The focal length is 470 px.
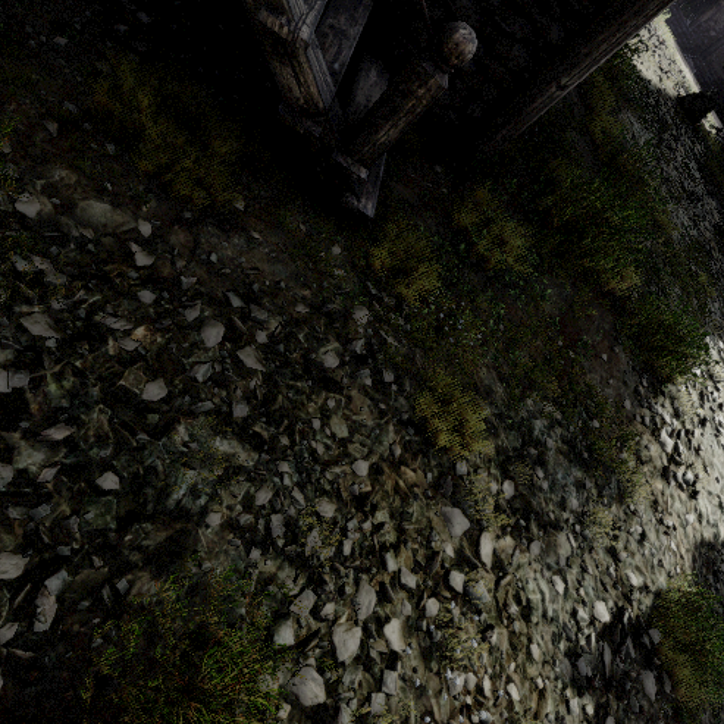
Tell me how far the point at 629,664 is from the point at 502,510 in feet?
6.78

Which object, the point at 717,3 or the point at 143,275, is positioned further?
the point at 717,3

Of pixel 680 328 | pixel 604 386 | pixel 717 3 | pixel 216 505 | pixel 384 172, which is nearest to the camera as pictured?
pixel 216 505

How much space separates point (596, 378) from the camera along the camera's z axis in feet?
20.2

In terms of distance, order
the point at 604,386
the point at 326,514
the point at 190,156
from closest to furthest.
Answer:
the point at 326,514, the point at 190,156, the point at 604,386

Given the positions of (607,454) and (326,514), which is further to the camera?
(607,454)

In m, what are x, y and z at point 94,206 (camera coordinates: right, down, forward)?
(-1.85, -1.08, 3.10)

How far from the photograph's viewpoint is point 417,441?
4225mm

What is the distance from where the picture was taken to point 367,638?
331 centimetres

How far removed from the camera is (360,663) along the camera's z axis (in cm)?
322

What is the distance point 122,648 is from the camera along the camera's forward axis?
245 cm

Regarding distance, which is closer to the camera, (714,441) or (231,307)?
(231,307)

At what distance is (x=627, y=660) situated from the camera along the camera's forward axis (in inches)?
196

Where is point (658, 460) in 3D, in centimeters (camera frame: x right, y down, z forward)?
(385, 125, 641)

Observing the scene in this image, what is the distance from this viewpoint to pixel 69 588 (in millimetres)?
2388

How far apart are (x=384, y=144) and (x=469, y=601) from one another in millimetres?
3841

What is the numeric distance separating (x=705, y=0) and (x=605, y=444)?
41791 mm

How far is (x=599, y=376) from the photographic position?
619 centimetres

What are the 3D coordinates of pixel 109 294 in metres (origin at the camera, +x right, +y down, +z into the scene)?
(-1.65, -0.45, 2.97)

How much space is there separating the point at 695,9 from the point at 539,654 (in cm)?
4427

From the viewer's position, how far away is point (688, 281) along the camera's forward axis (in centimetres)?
955

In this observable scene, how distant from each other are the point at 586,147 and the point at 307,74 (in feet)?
22.6

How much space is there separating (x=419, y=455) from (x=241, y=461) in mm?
1654
